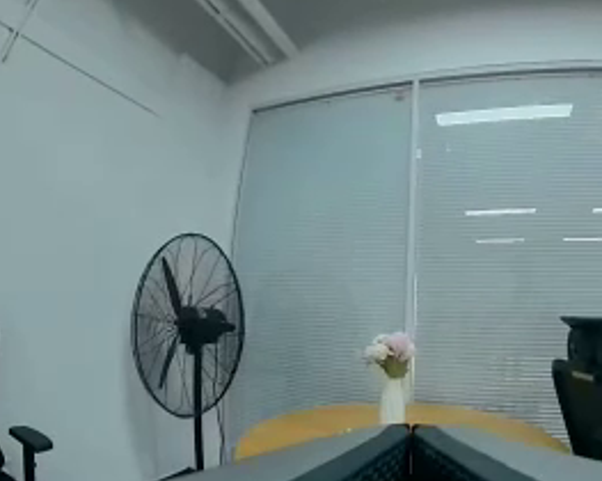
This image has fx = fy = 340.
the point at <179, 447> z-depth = 200.2 cm
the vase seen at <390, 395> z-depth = 93.6 cm
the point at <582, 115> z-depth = 123.9 cm
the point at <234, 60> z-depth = 257.3 cm
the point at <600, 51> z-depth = 121.5 cm
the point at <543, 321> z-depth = 120.0 cm
